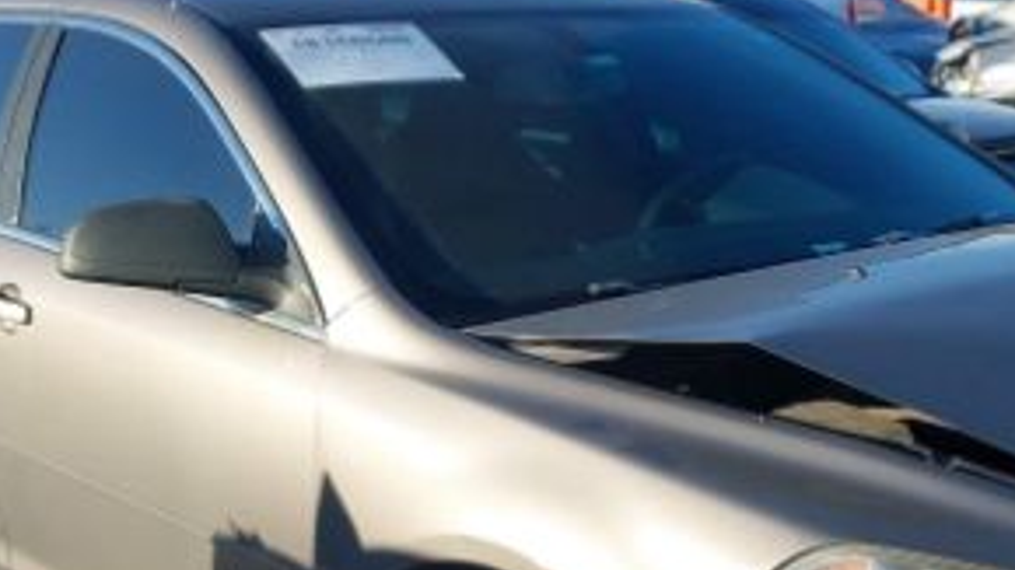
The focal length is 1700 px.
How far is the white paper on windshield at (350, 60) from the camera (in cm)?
326.6
